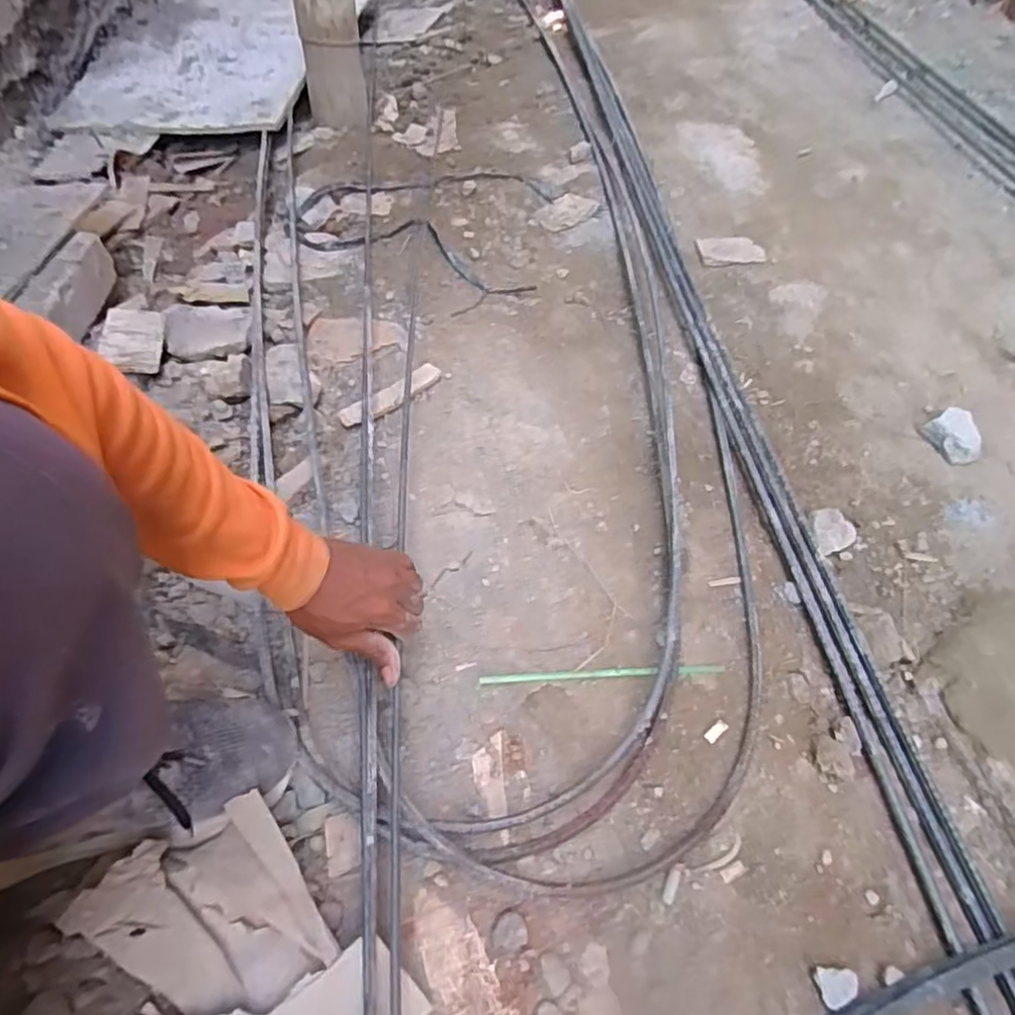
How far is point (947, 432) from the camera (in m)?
0.792
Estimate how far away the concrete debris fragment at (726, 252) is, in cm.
106.6
